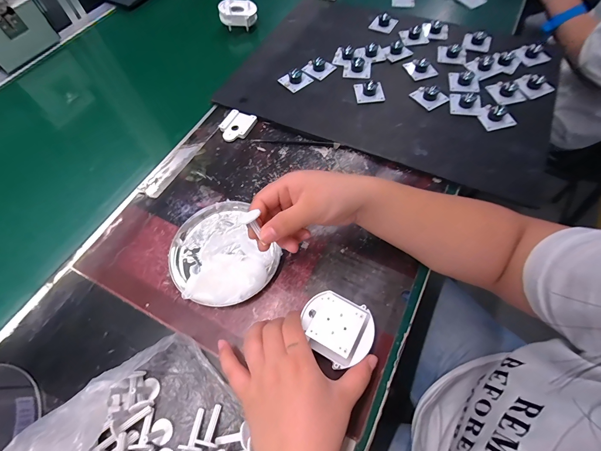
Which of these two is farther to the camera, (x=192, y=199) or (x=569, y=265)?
(x=192, y=199)

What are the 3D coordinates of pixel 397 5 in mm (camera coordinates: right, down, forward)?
(202, -454, 603)

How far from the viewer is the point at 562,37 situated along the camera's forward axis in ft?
2.122

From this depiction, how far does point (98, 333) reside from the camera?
314 mm

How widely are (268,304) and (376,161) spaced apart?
9.54 inches

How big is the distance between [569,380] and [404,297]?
139mm

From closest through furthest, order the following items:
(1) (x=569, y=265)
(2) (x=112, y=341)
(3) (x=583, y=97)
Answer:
(1) (x=569, y=265), (2) (x=112, y=341), (3) (x=583, y=97)

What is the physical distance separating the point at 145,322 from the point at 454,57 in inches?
24.18

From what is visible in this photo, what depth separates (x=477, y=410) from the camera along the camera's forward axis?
0.863ft

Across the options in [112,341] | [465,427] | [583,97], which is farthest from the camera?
[583,97]

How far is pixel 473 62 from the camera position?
1.571 ft

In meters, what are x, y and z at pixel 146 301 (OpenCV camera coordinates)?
(-0.171, 0.085, 0.325)

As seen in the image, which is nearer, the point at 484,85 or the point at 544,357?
the point at 544,357

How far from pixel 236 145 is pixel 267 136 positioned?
0.159 feet

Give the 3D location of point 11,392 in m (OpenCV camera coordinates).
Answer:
(-0.263, 0.152, 0.265)

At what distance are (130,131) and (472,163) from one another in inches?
35.26

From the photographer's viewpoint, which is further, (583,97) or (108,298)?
(583,97)

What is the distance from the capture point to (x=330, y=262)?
1.119 feet

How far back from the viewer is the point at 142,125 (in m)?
0.875

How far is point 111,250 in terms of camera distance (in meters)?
0.359

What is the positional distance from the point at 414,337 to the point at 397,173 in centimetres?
33.0

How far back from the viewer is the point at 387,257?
0.342m

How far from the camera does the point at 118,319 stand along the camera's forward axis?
0.322 m
